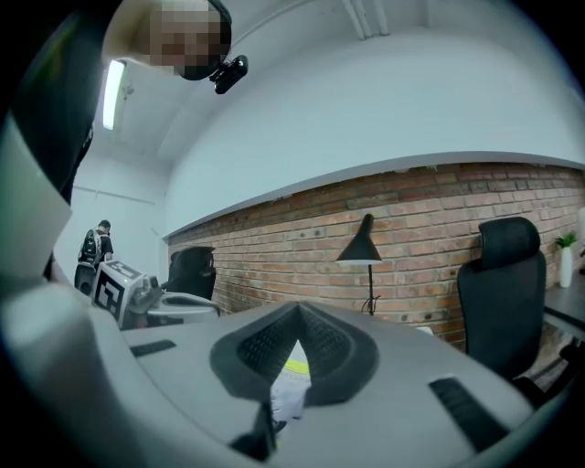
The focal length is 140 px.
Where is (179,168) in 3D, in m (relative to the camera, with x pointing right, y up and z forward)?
(-2.083, 1.159, 1.910)

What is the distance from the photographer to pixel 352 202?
62.0cm

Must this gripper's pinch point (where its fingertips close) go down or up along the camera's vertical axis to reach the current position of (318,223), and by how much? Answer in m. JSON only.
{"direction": "up", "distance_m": 0.103}

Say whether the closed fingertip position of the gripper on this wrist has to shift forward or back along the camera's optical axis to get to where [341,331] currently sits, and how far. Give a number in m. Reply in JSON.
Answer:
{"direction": "back", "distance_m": 0.050}

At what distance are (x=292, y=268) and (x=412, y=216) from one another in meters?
0.639

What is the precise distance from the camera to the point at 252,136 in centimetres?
84.8

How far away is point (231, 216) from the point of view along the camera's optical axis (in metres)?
1.073

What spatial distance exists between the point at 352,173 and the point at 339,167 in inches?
2.58

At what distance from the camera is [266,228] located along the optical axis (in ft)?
2.839

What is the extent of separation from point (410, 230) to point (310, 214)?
482mm

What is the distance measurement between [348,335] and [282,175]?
706 millimetres

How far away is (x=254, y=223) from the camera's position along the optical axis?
0.926 metres

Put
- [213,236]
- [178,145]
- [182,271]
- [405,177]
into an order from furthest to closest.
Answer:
[178,145] > [213,236] > [182,271] > [405,177]

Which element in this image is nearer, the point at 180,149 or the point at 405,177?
the point at 405,177

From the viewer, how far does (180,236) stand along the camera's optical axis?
5.823ft

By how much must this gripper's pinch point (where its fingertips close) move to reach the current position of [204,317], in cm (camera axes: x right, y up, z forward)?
(-11.9, -6.3, 4.6)

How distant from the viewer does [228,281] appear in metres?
1.025

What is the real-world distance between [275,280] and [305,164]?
654 mm

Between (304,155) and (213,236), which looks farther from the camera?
(213,236)

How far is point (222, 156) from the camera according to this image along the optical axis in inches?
40.81

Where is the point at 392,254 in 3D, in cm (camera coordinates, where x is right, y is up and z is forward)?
(41.1, -9.1, 51.5)

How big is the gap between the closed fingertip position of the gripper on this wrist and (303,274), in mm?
628

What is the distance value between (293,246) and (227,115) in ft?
5.393

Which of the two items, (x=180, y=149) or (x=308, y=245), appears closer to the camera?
(x=308, y=245)

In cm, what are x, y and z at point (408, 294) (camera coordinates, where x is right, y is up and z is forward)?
(47.4, -26.0, 46.0)

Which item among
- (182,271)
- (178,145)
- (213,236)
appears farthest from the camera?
(178,145)

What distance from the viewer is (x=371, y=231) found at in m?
0.569
